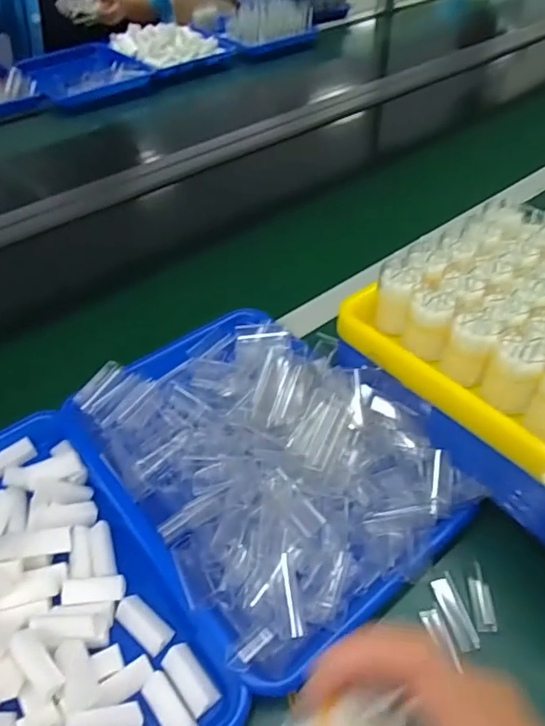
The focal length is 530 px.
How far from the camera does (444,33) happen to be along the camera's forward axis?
2.263 meters

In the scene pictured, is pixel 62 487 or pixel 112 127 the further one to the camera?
pixel 112 127

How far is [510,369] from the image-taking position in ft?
1.323

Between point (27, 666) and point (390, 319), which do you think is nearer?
point (27, 666)

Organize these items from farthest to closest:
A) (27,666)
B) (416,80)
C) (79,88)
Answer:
(416,80) → (79,88) → (27,666)

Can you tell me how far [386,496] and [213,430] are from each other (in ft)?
0.529

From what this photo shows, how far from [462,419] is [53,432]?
0.370m

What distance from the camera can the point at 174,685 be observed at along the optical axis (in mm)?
370

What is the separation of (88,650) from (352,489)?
224 millimetres

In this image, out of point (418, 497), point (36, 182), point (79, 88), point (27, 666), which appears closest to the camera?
point (27, 666)

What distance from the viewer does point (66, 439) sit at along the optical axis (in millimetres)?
500

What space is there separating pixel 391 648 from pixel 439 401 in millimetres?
265

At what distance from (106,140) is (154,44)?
274mm

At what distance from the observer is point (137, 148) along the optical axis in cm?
156.6

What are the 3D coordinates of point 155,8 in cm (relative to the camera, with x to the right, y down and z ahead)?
(-33.8, -102.3, 153.6)

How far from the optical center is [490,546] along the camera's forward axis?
1.479 feet

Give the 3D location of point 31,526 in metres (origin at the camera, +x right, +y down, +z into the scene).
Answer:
(-0.204, 0.138, 0.450)

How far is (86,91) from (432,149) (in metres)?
0.792

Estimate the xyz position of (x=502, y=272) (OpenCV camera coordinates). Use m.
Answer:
(0.206, -0.081, 0.477)

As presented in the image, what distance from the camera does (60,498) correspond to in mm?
466

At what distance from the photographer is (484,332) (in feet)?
1.357

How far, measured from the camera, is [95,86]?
1.198 m
